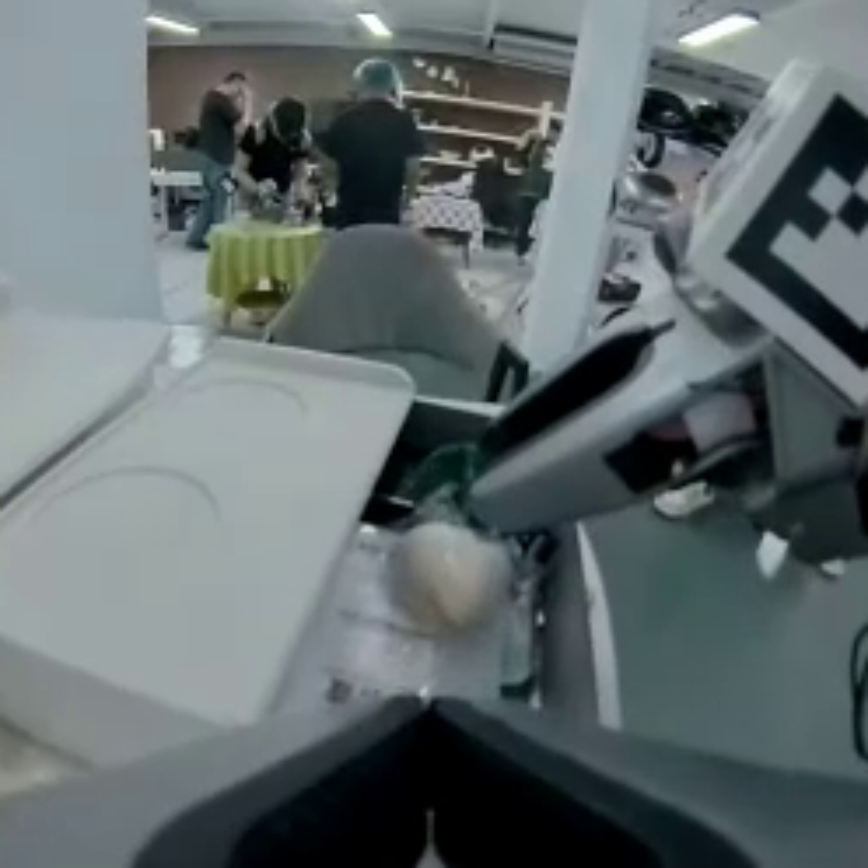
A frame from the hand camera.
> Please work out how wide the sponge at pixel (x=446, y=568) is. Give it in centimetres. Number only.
5.9
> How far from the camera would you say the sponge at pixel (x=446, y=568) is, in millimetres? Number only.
251
